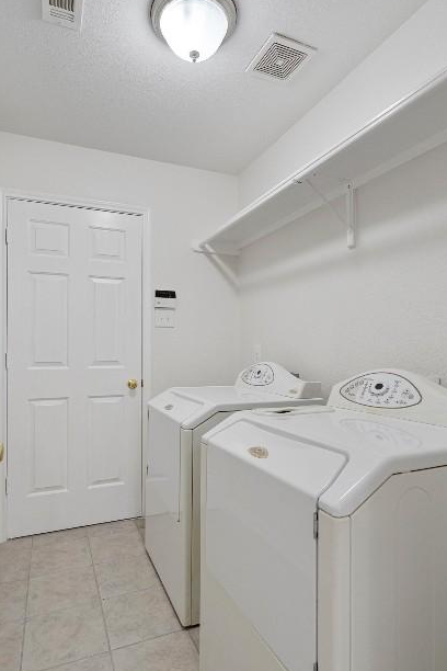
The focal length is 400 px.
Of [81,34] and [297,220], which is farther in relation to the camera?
[297,220]

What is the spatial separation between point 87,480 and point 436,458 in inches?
91.1

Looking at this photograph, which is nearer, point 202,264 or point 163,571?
point 163,571

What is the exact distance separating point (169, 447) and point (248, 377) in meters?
0.76

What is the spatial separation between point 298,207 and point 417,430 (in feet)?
4.99

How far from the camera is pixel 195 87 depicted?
2.04 metres

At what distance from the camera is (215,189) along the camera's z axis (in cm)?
309

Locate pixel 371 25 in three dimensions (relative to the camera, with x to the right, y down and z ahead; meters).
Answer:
(0.61, -1.28, 1.67)

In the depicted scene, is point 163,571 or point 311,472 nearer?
point 311,472

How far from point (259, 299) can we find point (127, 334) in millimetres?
969

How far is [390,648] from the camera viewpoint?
2.78ft

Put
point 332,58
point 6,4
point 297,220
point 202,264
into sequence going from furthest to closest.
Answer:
point 202,264, point 297,220, point 332,58, point 6,4

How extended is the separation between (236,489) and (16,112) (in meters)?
2.39

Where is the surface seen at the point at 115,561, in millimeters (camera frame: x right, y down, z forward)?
(-607, 1268, 2197)

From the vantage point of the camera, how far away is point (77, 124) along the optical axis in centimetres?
238

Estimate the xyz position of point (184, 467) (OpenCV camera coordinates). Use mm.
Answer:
(-170, 570, 1705)

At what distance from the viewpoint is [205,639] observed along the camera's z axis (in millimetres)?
1367

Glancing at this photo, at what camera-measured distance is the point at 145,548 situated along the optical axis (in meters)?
2.34

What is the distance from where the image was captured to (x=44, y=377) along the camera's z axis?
8.31 ft

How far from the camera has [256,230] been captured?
269cm

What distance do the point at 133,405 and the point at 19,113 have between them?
193cm

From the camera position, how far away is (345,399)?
5.32ft

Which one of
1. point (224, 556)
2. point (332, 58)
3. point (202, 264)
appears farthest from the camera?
point (202, 264)
